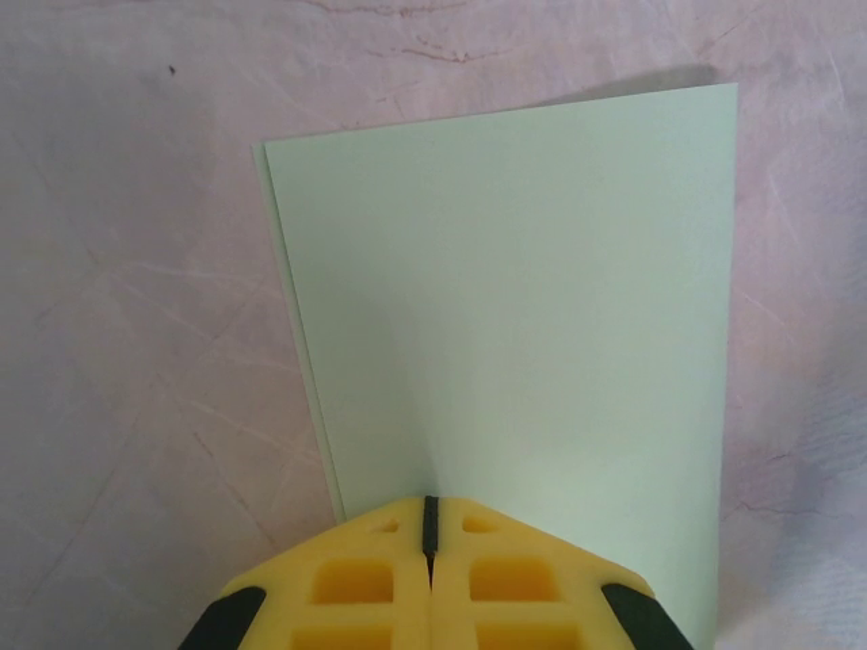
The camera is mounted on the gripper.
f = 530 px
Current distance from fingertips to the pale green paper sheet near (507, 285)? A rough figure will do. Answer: around 4 cm
